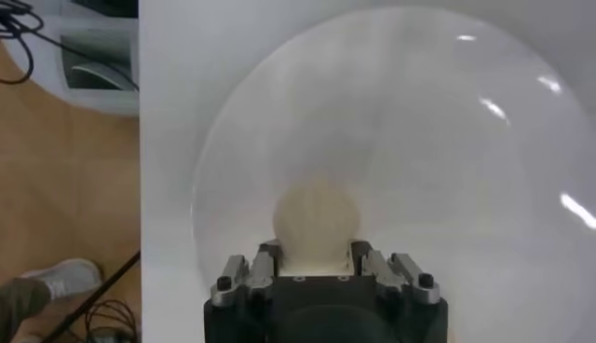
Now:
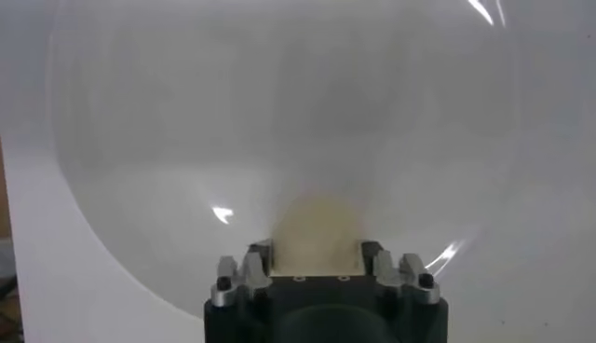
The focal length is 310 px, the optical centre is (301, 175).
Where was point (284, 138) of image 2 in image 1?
[379, 237]
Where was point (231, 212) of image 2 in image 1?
hidden
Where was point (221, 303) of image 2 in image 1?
on the gripper
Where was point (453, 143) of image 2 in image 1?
[540, 247]
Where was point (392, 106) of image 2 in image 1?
[480, 212]
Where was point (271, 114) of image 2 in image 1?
[369, 216]
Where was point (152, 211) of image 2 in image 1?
hidden
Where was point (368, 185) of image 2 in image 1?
[454, 281]
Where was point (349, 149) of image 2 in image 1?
[438, 248]
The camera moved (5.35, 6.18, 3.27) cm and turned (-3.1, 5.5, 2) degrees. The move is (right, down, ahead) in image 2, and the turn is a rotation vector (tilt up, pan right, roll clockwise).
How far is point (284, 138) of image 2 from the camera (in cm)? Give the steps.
Match in image 1: (379, 237)
Lens distortion: small
Without the rotation = (379, 237) rotated by (3.1, -5.5, -2) degrees = (349, 217)
Parallax in y = 217 - 138 = 79 px
Pixels from centre = 217 - 175 = 42 px
Depth = (focal length × move down - pixels from centre × move ahead) / parallax = (310 × 6.18 - 42 × 3.27) / 79 = (1915.8 - 137.34) / 79 = 1778.46 / 79 = 22.5 cm
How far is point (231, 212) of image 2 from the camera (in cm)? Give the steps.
Match in image 1: hidden, so can't triangulate
Depth ≈ 23.4 cm
